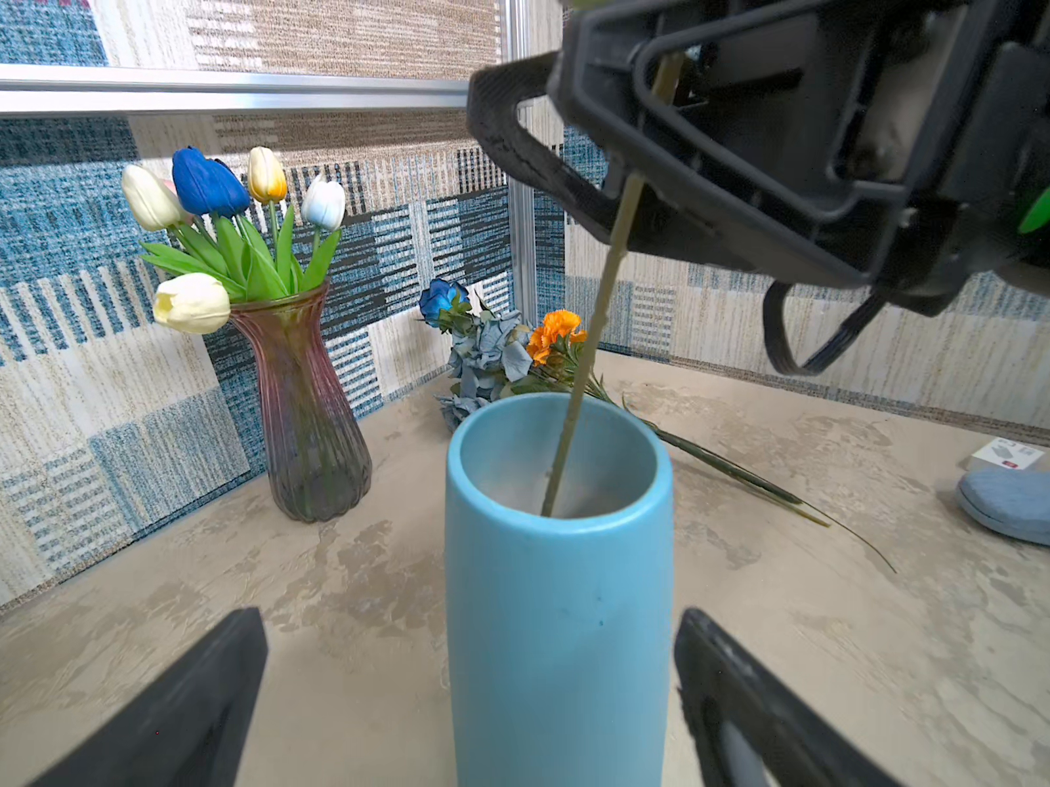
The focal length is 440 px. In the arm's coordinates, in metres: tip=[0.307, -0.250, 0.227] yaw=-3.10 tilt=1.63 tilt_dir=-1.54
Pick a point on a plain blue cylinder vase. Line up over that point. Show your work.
Plain blue cylinder vase: at (557, 588)
Where the gripper would land: below the image
Offset right in the image ≈ 0.024 m
Offset up in the image ≈ 0.020 m
Image right, in the arm's axes = (cos(yaw), sin(yaw)) = (cos(-3.10), sin(-3.10)) = (-0.999, -0.042)
Image up, in the arm's axes = (-sin(yaw), cos(yaw)) = (0.042, -0.999)
Move = offset right × image right + offset up × image up = 0.024 × (-0.999, -0.042) + 0.020 × (0.042, -0.999) = (-0.023, -0.021) m
New position = tip + move = (0.307, -0.250) + (-0.023, -0.021) = (0.284, -0.271) m
Distance to move = √((-0.023)² + (-0.021)²) = 0.031 m
Lined up before the move (within 0.02 m)? 0.031 ≥ 0.02, so no
